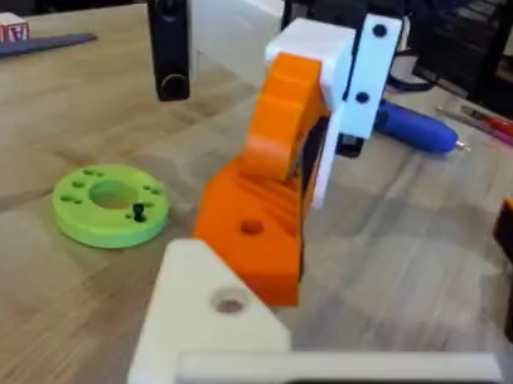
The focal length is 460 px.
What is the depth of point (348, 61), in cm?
23.8
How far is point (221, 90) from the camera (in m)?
0.63
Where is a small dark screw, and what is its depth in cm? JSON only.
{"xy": [138, 208], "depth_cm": 35.9}
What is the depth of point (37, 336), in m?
0.28
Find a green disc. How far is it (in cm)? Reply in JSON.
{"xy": [105, 192], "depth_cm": 38.9}
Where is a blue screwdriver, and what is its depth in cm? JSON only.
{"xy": [407, 126], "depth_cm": 63.8}
